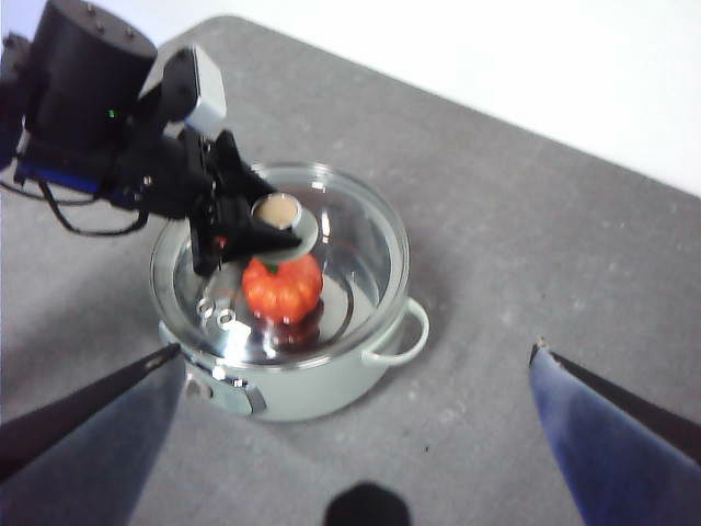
Along the camera's viewing axis, the orange-red pumpkin @ [283, 287] is 48.2 centimetres out.
The camera's distance to the spot at pixel [114, 50] comes out to 27.7 centimetres.
Depth comparison of the pot @ [317, 382] and the spot at pixel [412, 425]: the farther is the spot at pixel [412, 425].
